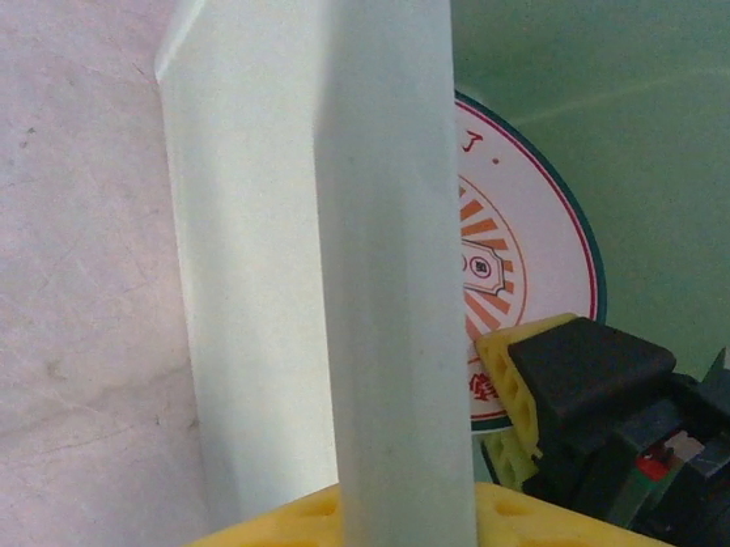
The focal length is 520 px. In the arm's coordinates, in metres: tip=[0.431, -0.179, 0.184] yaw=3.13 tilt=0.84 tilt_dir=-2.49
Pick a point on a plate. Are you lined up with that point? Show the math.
Plate: at (523, 262)
Where the gripper would land if lowered straight down: (277, 456)
Gap right in the image: about 0.108 m
Gap up in the image: about 0.059 m
Image right, in the arm's axes = (cos(yaw), sin(yaw)) = (cos(3.13), sin(3.13)) = (-1.000, 0.012)
Image up, in the arm's axes = (-sin(yaw), cos(yaw)) = (-0.012, -1.000)
Move = gap right * image right + gap up * image up = 0.108 * (-1.000, 0.012) + 0.059 * (-0.012, -1.000) = (-0.109, -0.058) m
Target = tip + move = (0.431, -0.179) + (-0.109, -0.058) = (0.322, -0.237) m
Distance to move = sqrt((-0.109)^2 + (-0.058)^2) = 0.123 m
Lined up (within 0.02 m)? 0.123 >= 0.02, so no
